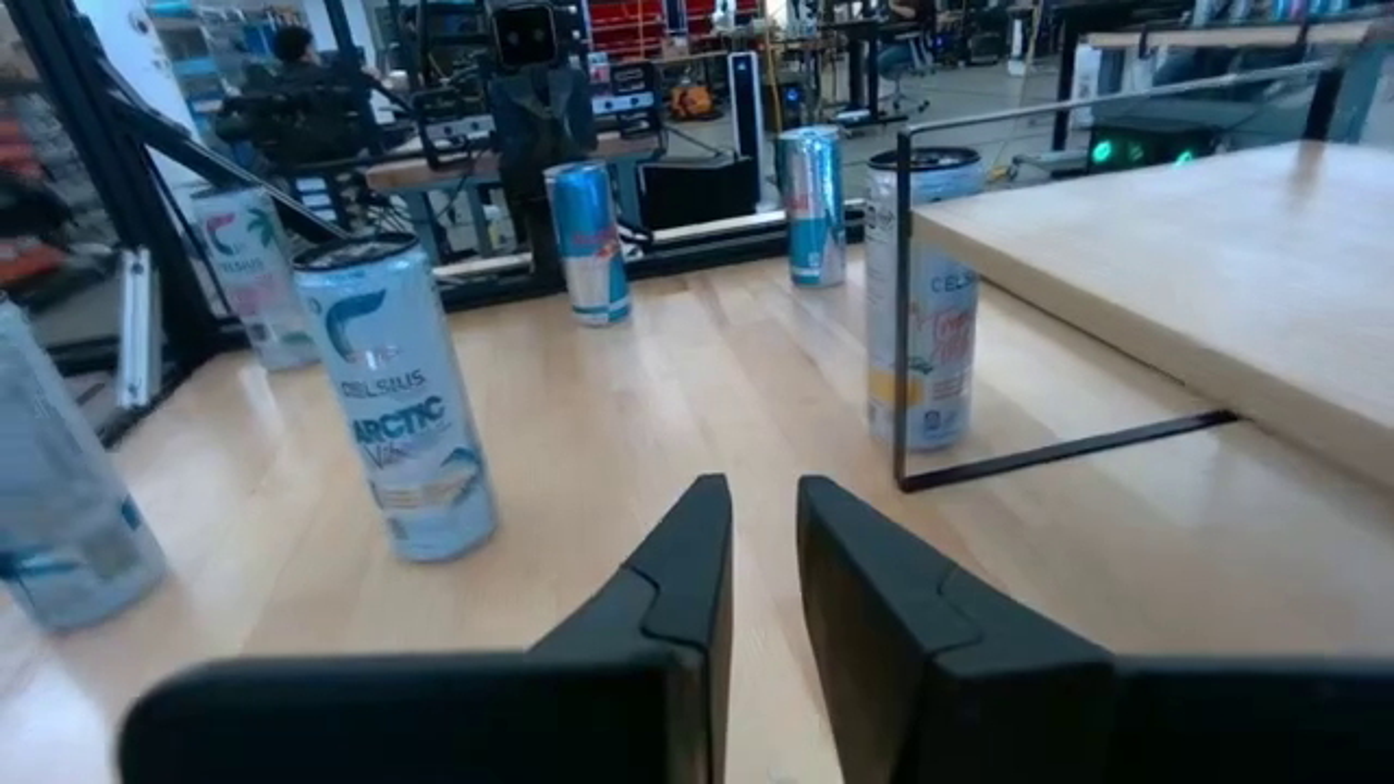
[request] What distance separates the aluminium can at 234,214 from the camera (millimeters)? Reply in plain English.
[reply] The estimated depth of the aluminium can at 234,214 from the camera is 555mm.
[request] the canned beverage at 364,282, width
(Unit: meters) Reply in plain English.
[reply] The physical width of the canned beverage at 364,282 comes out to 0.052m.
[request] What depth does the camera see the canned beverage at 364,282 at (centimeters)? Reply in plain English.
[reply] The canned beverage at 364,282 has a depth from the camera of 28.4cm.
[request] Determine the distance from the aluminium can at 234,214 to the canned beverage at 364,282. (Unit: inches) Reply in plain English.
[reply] The distance of the aluminium can at 234,214 from the canned beverage at 364,282 is about 14.5in.
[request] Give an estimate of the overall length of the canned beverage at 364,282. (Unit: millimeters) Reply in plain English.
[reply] In the real world, the longest dimension of the canned beverage at 364,282 is about 157mm.
